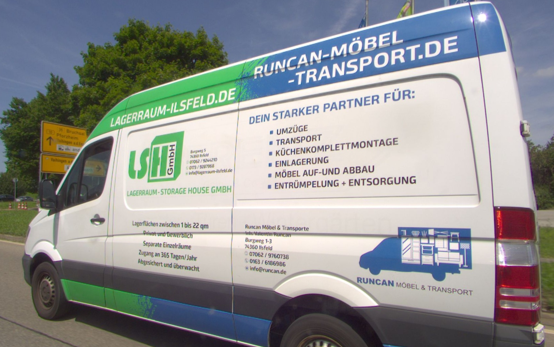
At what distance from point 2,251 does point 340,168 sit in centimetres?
1029

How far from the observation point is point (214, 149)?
2.82 metres

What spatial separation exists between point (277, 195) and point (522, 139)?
4.79 ft

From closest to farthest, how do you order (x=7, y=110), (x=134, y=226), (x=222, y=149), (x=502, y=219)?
(x=502, y=219) → (x=222, y=149) → (x=134, y=226) → (x=7, y=110)

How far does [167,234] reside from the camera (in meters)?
2.91

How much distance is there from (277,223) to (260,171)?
1.33ft

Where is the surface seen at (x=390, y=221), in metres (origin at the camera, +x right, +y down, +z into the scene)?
(0.68, 0.28, 2.05)

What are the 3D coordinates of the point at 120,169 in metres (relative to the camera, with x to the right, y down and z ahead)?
(-1.55, -0.03, 3.26)

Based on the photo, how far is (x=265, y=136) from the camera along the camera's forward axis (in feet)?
8.52

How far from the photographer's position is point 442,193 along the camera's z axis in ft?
6.33

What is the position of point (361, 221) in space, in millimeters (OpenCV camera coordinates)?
(526, 290, 2107)

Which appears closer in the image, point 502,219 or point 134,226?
point 502,219

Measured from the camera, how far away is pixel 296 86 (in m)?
2.53

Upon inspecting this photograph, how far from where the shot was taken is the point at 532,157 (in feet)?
5.79

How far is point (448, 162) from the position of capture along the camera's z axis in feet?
6.45

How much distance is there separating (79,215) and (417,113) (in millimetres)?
3535

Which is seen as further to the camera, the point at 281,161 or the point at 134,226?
the point at 134,226

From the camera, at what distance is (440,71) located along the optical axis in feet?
6.77

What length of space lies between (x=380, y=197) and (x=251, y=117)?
1.17 metres

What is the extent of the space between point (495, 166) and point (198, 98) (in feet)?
7.52

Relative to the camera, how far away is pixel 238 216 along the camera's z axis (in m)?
2.55

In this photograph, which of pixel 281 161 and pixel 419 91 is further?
pixel 281 161

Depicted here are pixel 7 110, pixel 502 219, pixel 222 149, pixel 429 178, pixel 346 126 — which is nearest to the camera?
pixel 502 219
